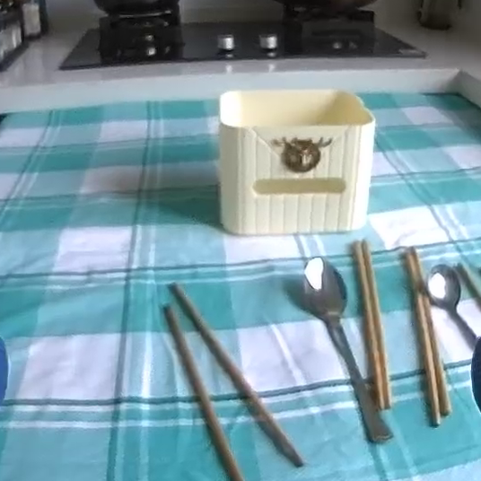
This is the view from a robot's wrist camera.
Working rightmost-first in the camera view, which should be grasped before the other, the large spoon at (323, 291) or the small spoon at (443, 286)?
the small spoon

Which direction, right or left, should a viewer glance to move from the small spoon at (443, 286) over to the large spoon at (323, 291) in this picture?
left

